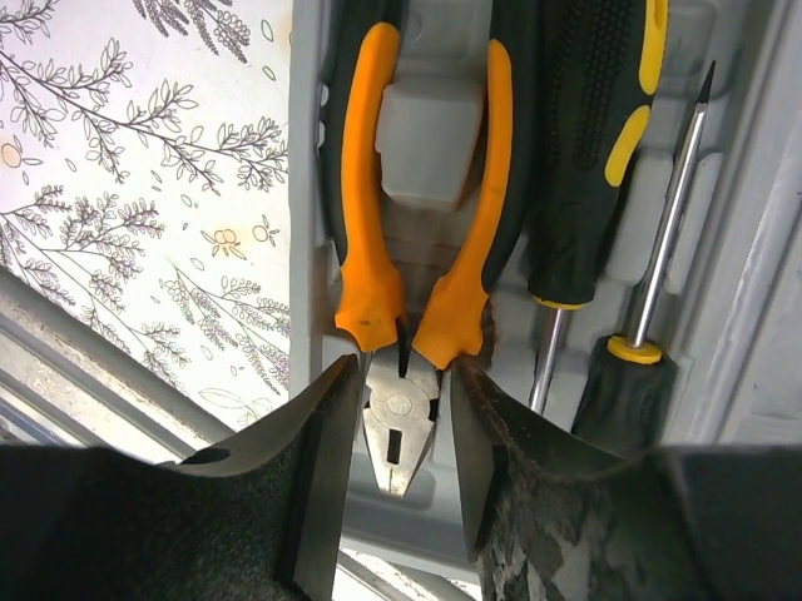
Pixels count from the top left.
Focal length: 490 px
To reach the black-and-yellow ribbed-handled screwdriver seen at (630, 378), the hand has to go right.
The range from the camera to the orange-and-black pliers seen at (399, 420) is 0.162 metres.
